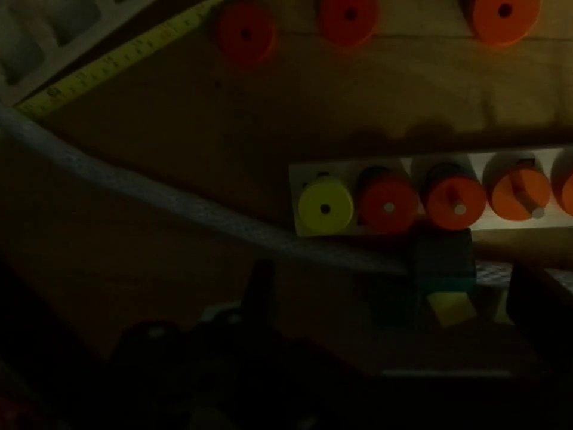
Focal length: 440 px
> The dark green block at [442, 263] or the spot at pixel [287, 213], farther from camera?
the spot at pixel [287, 213]
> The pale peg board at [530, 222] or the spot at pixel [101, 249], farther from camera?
the spot at pixel [101, 249]
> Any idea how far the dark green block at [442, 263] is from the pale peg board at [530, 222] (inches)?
about 2.7 inches
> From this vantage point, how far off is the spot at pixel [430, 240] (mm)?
about 291 millimetres
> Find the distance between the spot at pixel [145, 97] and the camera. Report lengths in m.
about 0.318 metres
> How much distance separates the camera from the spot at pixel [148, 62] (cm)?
about 30.9 centimetres
